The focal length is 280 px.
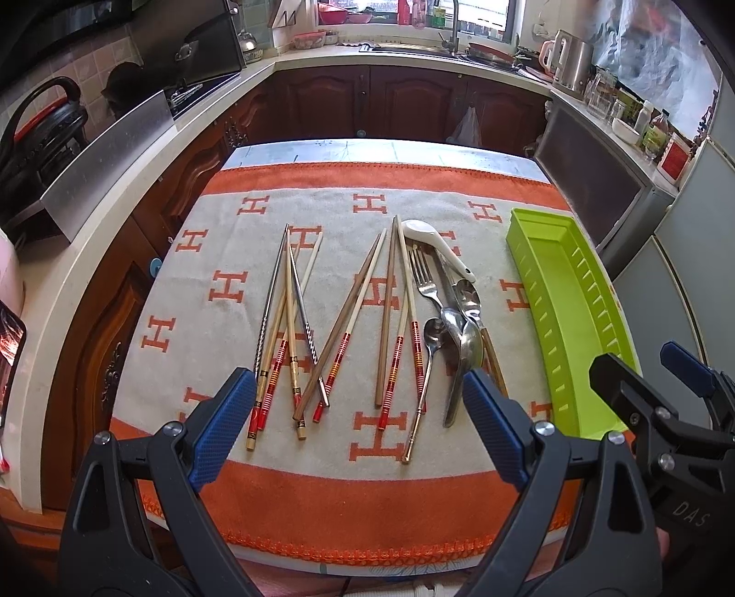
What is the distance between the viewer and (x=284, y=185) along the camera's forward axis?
42.0cm

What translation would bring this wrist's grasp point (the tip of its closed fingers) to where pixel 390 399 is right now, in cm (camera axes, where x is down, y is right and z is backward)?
(6.5, 2.8, -10.9)

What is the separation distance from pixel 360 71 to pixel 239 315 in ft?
3.16

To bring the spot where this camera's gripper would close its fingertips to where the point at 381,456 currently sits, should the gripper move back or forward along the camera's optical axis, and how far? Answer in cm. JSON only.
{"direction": "forward", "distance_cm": 8.1}

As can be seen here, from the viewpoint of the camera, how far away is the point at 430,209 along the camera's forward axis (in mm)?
386

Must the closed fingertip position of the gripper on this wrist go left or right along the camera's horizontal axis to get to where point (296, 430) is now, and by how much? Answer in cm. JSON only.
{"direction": "left", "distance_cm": 5.6}

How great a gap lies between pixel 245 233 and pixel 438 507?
1.283ft

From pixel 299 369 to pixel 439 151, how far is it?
473mm

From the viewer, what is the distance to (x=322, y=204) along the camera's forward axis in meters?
0.39

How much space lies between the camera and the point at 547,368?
24.2 centimetres

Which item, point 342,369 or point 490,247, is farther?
point 490,247

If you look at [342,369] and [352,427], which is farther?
[342,369]

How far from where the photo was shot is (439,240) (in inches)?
12.84

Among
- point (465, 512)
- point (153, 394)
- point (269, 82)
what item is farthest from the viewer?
point (269, 82)

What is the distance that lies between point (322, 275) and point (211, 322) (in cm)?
13.9

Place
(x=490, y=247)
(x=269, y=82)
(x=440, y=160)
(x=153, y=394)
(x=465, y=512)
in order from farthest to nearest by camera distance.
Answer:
(x=269, y=82) > (x=440, y=160) > (x=490, y=247) > (x=153, y=394) > (x=465, y=512)

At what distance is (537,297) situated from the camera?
271 millimetres

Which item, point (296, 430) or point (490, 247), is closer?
point (296, 430)

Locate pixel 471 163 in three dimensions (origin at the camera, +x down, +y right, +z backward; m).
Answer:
(-0.242, 0.215, -0.477)

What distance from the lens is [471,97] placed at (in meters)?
0.84

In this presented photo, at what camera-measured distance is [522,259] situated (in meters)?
0.30

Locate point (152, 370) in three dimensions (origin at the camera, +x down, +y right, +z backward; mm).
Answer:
(93, -235, -248)

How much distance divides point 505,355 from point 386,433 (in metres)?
0.14

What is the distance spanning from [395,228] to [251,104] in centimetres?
71.4

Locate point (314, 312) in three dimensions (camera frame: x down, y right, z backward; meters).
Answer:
(0.025, -0.047, -0.293)

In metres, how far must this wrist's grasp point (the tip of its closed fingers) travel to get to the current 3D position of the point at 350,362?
0.14

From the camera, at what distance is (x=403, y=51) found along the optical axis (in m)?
0.87
